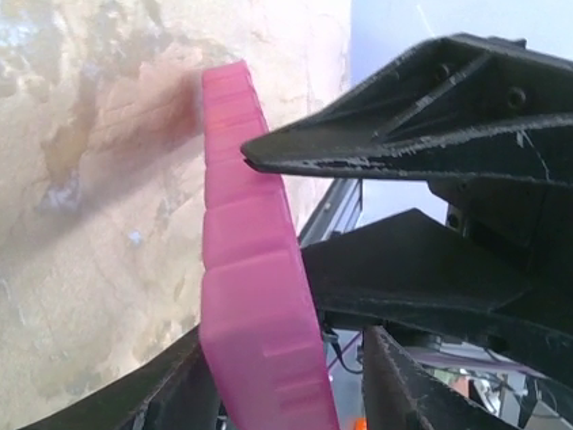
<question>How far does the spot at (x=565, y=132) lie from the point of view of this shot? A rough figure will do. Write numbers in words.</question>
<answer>Thirteen centimetres</answer>
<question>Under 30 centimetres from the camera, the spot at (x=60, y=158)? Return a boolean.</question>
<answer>True</answer>
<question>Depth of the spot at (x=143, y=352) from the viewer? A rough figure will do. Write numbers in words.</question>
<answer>Twenty-three centimetres</answer>
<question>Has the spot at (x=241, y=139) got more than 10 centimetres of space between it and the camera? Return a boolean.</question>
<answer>True</answer>
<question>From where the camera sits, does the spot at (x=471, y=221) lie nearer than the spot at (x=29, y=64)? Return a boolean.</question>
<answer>False</answer>
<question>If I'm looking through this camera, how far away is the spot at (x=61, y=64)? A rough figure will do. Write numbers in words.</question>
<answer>Eighteen centimetres</answer>
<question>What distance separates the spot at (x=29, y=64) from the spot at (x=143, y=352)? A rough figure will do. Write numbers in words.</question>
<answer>Thirteen centimetres</answer>
